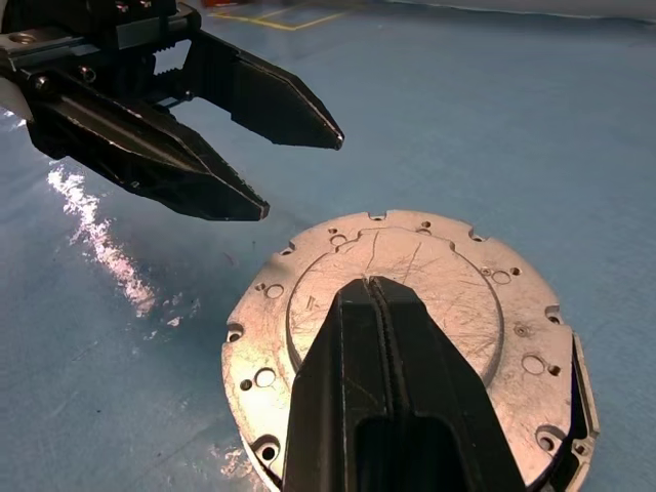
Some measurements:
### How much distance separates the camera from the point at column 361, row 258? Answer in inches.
About 4.8 in

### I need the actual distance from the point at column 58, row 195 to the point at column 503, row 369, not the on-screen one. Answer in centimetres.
About 30.9 cm

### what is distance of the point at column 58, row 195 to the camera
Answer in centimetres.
About 28.8 cm

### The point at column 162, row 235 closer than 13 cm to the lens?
No

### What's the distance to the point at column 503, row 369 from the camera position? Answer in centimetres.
About 9.6 cm

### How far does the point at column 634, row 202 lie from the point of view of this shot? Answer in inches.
About 8.0 in

